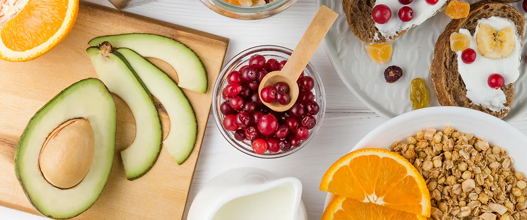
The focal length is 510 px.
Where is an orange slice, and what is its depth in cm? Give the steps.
Location: (379, 181)
Opposite edges: (329, 168), (429, 194)
Size in the image = √((429 − 329)² + (194 − 168)²) = 103 px
Real size ≈ 6.9 cm
Distance from the camera = focal length × real size ÷ size in the image = 510 × 6.9 ÷ 103 = 34.2 cm
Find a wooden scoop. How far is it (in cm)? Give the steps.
Location: (299, 58)
Opposite edges: (269, 106), (330, 9)
Size in the image = √((330 − 269)² + (106 − 9)²) = 115 px
Real size ≈ 7.9 cm
Distance from the camera = focal length × real size ÷ size in the image = 510 × 7.9 ÷ 115 = 35.0 cm
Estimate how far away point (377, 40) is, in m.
0.38
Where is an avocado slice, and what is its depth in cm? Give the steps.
Location: (136, 104)
Opposite edges: (107, 42), (151, 167)
Size in the image = √((151 − 107)² + (167 − 42)²) = 133 px
Real size ≈ 10.2 cm
Distance from the camera = focal length × real size ÷ size in the image = 510 × 10.2 ÷ 133 = 39.1 cm
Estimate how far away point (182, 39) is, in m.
0.39
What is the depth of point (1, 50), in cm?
36.7
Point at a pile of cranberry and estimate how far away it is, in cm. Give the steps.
Location: (263, 116)
Opposite edges: (227, 81), (307, 136)
Size in the image = √((307 − 227)² + (136 − 81)²) = 97 px
Real size ≈ 6.9 cm
Distance from the camera = focal length × real size ÷ size in the image = 510 × 6.9 ÷ 97 = 36.3 cm
